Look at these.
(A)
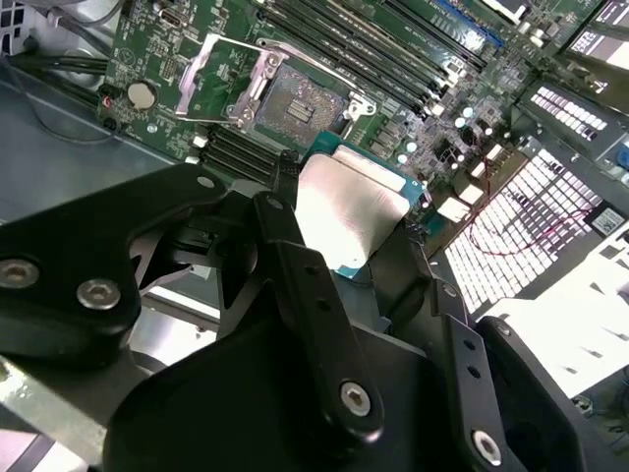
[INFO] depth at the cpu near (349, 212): 0.147 m
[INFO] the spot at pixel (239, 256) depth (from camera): 0.107 m
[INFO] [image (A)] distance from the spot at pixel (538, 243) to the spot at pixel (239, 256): 0.220 m
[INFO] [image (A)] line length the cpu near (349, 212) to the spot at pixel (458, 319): 0.058 m
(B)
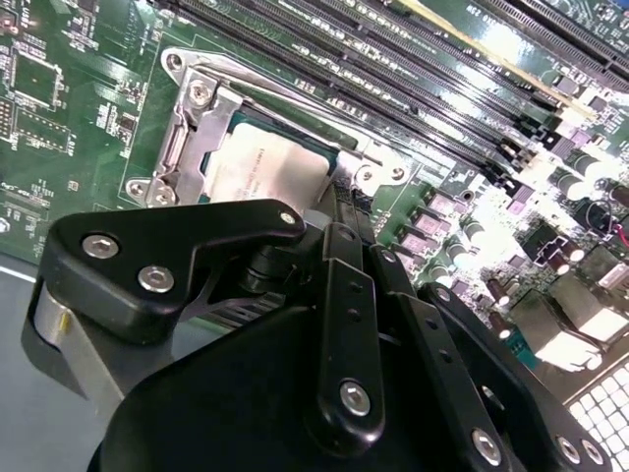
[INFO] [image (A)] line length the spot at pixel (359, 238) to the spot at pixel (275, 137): 0.192 m
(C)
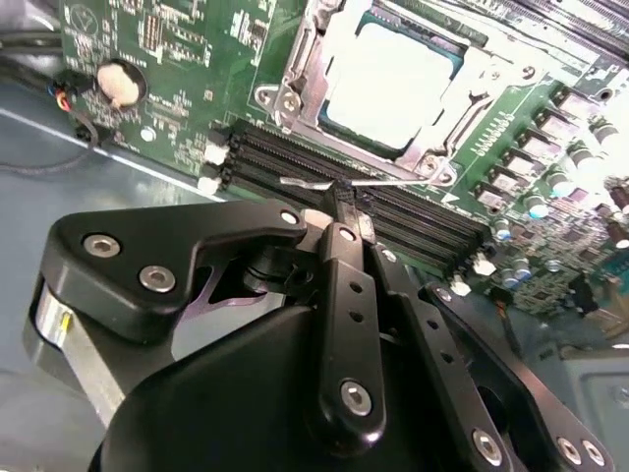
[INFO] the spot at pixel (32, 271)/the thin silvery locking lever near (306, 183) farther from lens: the thin silvery locking lever near (306, 183)
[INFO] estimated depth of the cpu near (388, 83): 0.156 m
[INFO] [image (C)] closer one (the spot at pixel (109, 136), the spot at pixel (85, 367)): the spot at pixel (85, 367)
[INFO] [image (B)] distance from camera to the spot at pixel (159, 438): 0.051 m
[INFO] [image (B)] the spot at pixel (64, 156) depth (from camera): 0.158 m
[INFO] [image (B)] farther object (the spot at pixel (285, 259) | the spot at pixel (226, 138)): the spot at pixel (226, 138)
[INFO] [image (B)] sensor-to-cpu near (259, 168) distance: 0.151 m
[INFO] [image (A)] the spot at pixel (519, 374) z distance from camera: 0.097 m
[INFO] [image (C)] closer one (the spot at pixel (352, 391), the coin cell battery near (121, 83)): the spot at pixel (352, 391)
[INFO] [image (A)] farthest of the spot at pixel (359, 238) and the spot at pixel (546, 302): the spot at pixel (546, 302)
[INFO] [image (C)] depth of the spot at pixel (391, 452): 0.064 m
